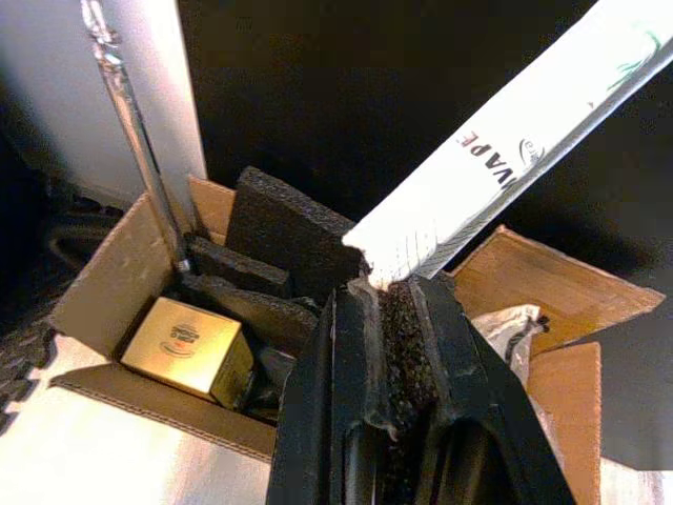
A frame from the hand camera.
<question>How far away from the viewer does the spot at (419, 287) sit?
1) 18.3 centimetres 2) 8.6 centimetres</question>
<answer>2</answer>
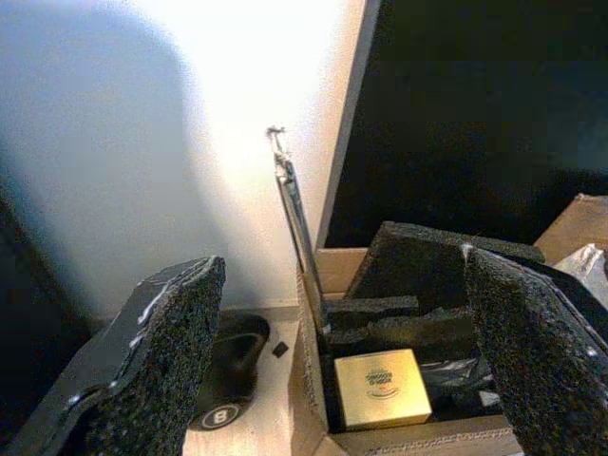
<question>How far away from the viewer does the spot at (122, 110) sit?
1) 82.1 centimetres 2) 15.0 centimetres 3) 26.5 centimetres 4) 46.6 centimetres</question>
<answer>4</answer>
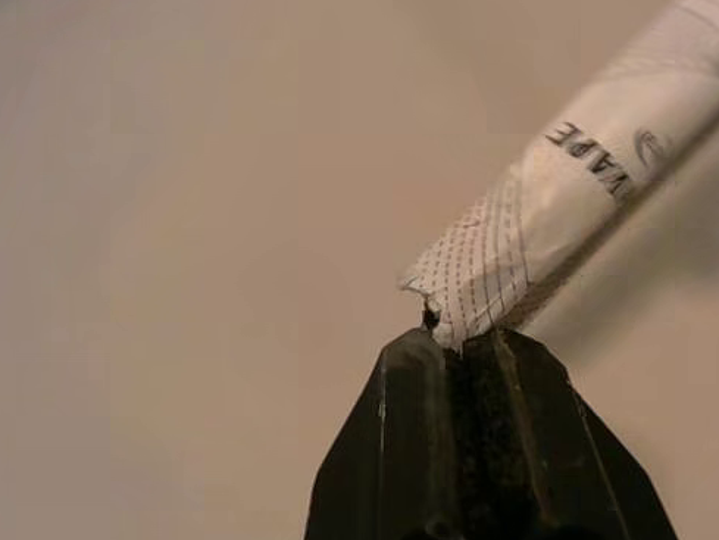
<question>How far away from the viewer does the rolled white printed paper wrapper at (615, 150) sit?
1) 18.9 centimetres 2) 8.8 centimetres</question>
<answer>2</answer>
